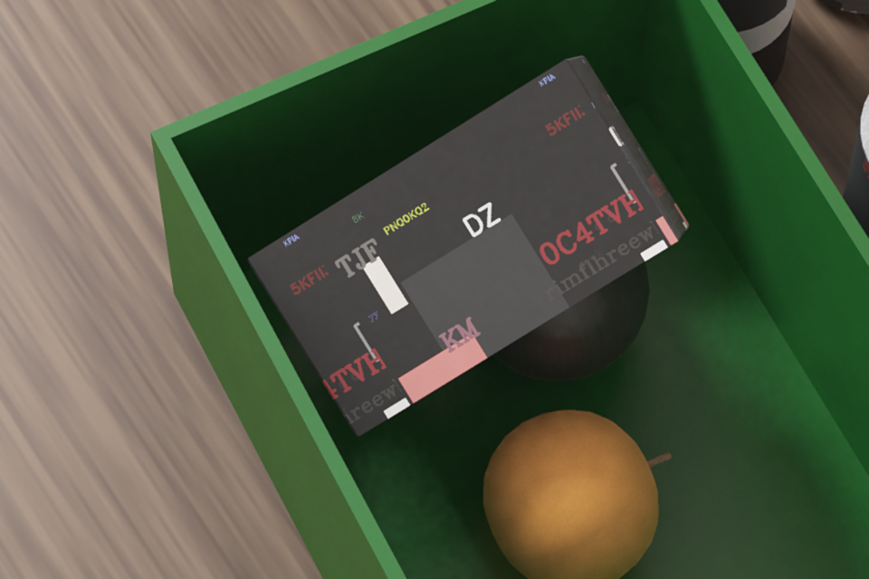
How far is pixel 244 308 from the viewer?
3.666 ft

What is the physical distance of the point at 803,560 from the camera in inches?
47.33

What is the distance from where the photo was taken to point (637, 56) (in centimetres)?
126.0

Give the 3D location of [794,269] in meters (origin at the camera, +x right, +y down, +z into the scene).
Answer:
(0.129, -0.007, 1.199)

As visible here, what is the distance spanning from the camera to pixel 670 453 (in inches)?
48.10

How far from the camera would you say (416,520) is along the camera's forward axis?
1209 mm

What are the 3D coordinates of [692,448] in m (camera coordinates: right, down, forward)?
(0.094, 0.058, 1.223)

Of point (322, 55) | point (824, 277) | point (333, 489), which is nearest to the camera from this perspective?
point (333, 489)

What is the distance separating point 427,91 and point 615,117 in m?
0.086

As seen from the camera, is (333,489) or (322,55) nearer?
(333,489)

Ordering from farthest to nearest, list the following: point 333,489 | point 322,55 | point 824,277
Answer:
point 322,55
point 824,277
point 333,489

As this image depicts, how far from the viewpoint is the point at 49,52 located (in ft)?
4.278

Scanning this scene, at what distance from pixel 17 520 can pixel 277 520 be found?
9.4 cm

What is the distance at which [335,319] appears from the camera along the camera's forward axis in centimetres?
112.7

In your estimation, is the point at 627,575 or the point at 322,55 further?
the point at 322,55

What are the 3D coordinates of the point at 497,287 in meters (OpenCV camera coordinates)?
(0.021, -0.001, 1.119)

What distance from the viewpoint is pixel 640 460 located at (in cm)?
116.4

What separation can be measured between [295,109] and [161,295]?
0.388 feet

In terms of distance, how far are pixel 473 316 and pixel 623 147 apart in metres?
0.076

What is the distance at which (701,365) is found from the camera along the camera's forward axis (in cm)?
123.8

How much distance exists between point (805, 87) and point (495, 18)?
0.549ft

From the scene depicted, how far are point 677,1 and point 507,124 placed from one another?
11.5cm
